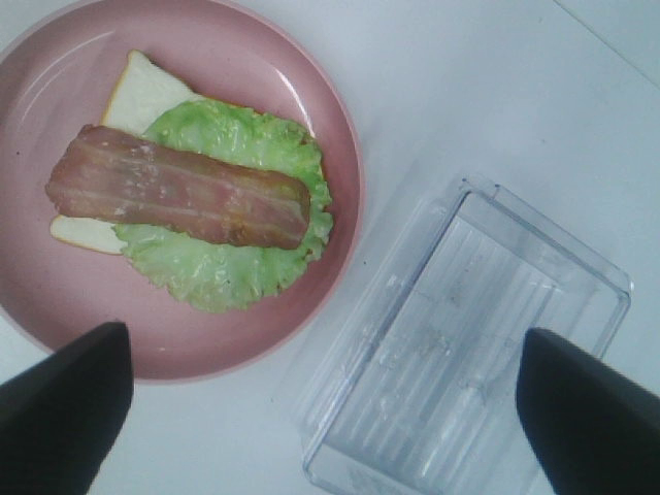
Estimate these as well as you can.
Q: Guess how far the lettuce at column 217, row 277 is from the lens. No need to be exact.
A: About 28 cm.
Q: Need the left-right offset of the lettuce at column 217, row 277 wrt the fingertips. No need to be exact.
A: It's 6 cm to the left.
